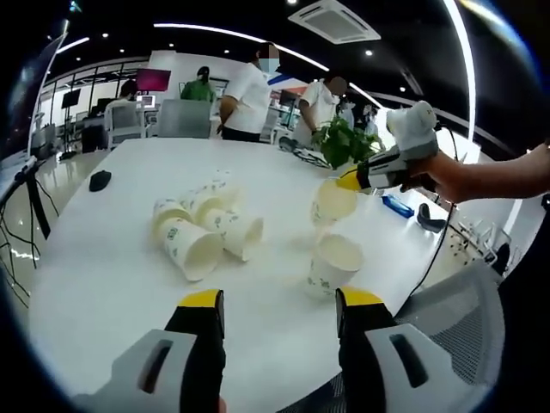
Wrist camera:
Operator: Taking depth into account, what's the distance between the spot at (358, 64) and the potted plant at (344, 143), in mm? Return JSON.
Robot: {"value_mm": 4021}
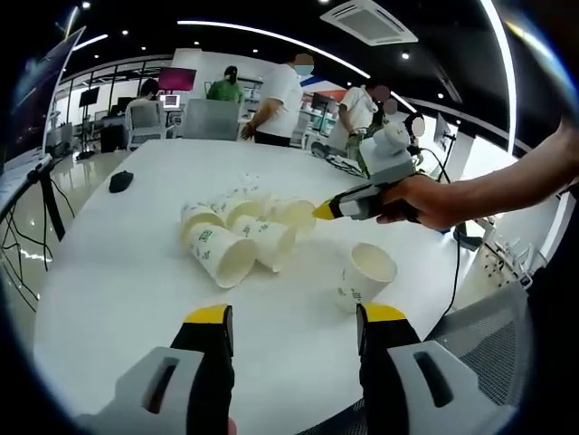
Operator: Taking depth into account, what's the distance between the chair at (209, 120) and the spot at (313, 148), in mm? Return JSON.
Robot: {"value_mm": 893}
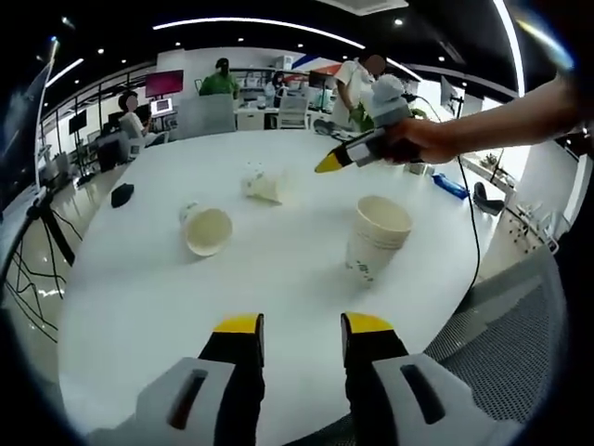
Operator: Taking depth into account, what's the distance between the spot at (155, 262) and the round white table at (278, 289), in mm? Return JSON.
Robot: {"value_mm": 200}
